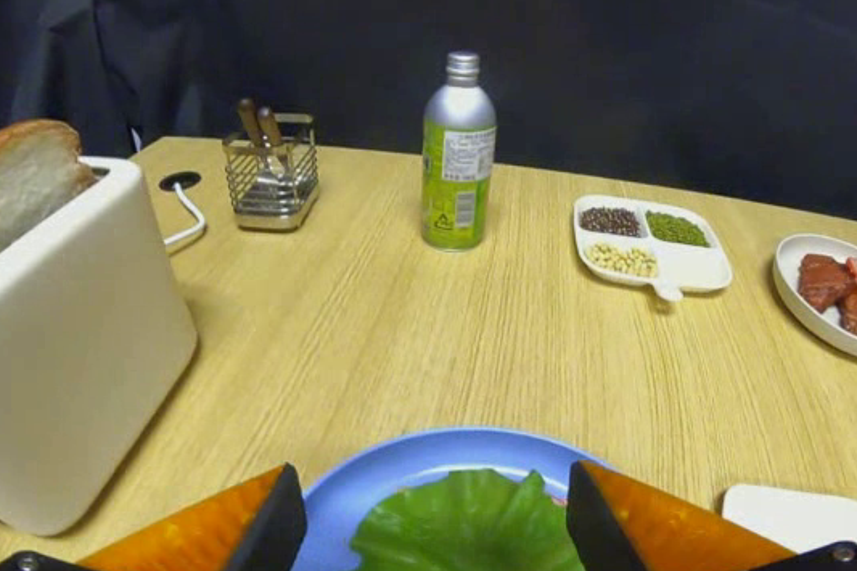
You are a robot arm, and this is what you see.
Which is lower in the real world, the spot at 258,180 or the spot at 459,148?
the spot at 258,180
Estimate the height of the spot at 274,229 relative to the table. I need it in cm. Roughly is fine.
approx. 0cm
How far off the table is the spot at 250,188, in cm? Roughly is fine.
approx. 5cm
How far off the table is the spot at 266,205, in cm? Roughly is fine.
approx. 3cm
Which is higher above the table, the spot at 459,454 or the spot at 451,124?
the spot at 451,124
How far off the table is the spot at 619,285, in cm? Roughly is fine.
approx. 0cm
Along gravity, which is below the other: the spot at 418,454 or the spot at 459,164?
the spot at 418,454
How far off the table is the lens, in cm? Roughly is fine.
approx. 29cm
